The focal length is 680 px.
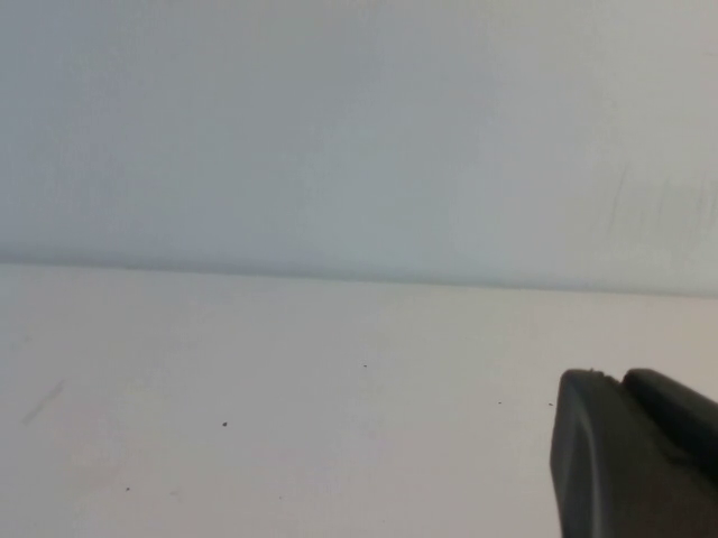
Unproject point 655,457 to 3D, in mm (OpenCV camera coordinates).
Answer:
(35, 21, 80)

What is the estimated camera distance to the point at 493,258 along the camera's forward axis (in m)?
0.793

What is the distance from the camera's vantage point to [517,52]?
69.0 centimetres

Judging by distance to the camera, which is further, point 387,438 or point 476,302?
point 476,302

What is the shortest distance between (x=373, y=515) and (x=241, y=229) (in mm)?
440

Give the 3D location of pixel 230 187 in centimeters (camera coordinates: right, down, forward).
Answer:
(-14.0, -10.2, 76.3)

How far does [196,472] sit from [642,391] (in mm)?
396

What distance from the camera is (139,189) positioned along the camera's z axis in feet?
2.516

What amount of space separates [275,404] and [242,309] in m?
0.200

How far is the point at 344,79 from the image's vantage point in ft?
2.309

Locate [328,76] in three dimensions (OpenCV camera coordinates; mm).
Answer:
(-28, -209, 704)

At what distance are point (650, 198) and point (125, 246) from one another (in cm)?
60.2

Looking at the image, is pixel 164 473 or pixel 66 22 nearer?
pixel 164 473

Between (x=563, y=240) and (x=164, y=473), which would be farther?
(x=563, y=240)

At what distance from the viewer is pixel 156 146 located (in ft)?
2.436

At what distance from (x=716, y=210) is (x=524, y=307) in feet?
0.799

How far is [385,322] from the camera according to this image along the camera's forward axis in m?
0.705

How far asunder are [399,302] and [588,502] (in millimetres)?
662

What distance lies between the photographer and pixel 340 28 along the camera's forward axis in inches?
26.81

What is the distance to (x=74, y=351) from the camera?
0.610 m

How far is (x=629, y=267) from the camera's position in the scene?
794 millimetres
